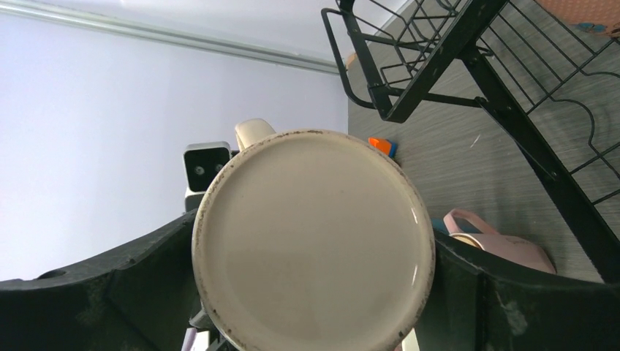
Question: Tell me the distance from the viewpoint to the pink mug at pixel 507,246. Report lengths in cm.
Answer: 34.1 centimeters

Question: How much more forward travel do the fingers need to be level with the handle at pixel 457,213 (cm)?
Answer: 14.0 centimeters

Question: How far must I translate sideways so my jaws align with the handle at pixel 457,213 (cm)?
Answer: 19.5 centimeters to the right

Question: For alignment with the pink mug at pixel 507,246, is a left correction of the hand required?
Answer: no

